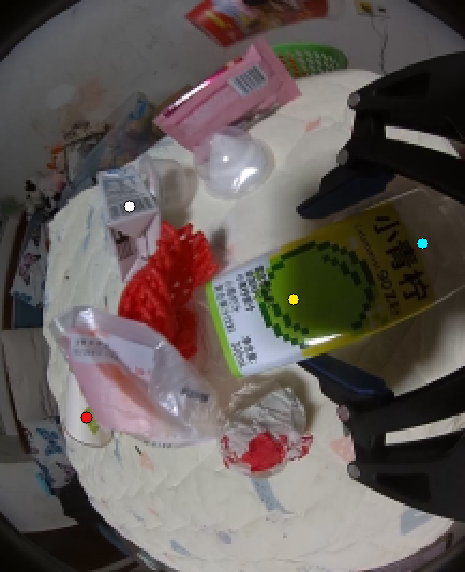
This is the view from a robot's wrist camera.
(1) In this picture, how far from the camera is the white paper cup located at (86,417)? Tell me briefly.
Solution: About 15.3 centimeters from the camera.
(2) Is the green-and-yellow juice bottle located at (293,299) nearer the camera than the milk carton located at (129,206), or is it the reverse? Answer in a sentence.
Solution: The green-and-yellow juice bottle sits closer.
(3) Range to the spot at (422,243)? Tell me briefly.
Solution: Looks like 6.9 centimeters.
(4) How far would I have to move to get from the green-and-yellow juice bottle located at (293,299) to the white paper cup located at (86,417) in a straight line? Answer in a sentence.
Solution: The distance is about 23.2 centimeters.
